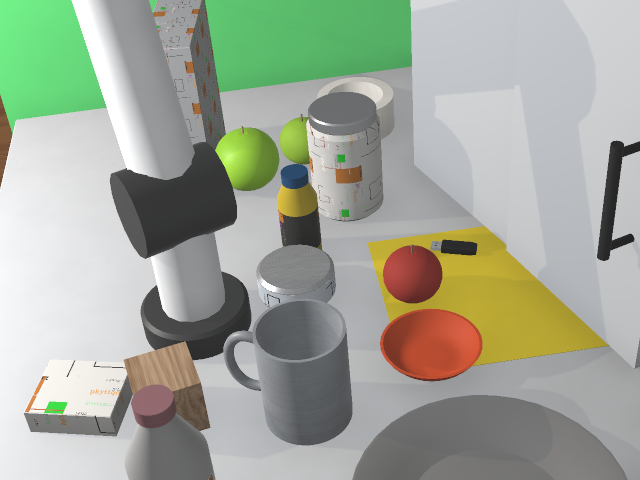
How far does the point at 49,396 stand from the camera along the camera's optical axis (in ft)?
3.055

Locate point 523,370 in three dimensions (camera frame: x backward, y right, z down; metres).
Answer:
(-0.949, 0.199, 0.128)

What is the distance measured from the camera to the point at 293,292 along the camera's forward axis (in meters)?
1.020

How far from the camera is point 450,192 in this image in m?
1.190

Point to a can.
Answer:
(296,275)

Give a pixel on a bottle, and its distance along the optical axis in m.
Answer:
(298, 208), 1.064 m

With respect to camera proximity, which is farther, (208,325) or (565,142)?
(208,325)

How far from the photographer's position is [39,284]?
3.665ft

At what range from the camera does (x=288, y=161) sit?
1287 millimetres

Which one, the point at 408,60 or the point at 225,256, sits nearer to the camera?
the point at 225,256

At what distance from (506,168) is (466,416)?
0.299 meters

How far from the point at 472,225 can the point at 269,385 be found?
38.7cm

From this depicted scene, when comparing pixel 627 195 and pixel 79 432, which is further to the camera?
pixel 79 432

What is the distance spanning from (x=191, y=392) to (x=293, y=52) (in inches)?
27.26

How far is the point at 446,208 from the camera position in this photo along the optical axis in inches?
46.25

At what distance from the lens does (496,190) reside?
3.570 feet

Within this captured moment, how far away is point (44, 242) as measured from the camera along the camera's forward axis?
1.182 m

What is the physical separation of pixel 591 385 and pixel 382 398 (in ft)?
0.655

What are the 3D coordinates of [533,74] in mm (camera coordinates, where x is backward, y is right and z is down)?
(-933, 205, -159)
